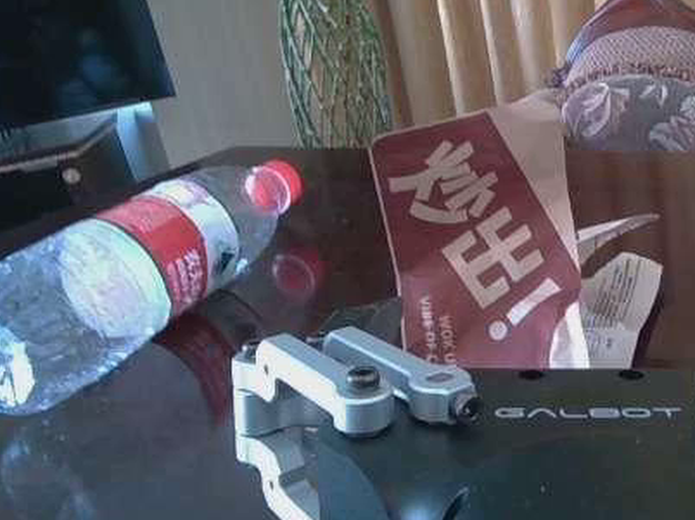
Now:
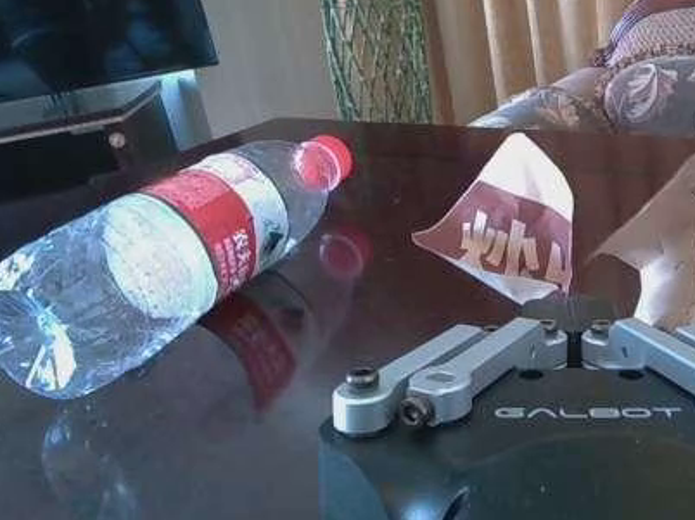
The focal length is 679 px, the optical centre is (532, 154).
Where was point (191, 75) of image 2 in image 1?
[147, 107]
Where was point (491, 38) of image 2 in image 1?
[451, 63]
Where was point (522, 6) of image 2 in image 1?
[480, 30]
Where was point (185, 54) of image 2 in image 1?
[141, 87]
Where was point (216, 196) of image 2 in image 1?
[168, 219]
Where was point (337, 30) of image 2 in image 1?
[296, 58]
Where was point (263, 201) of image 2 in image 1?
[214, 223]
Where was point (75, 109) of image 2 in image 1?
[26, 146]
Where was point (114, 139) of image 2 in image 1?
[68, 175]
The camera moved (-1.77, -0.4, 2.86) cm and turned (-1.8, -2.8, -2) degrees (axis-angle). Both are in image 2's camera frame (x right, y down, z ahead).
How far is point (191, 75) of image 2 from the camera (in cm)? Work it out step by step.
In image 1: (147, 107)
Lens distortion: small
Corrected for the turn = (147, 107) rotated by (1.8, 2.8, 2) degrees = (191, 74)
Parallax in y = 74 - 75 = -1 px, too small to triangulate
Depth by eye ~ 241.5 cm
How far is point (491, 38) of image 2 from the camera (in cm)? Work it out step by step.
In image 1: (451, 63)
Lens distortion: small
Corrected for the turn = (451, 63) rotated by (1.8, 2.8, 2) degrees = (488, 39)
Parallax in x = 488 - 491 = -3 px, too small to triangulate
Depth by eye ~ 258.8 cm
